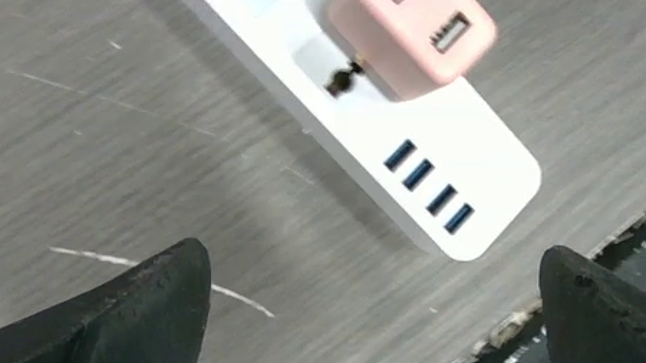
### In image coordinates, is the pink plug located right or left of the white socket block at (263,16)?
Right.

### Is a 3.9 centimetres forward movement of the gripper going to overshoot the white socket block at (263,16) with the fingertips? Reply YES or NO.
NO.

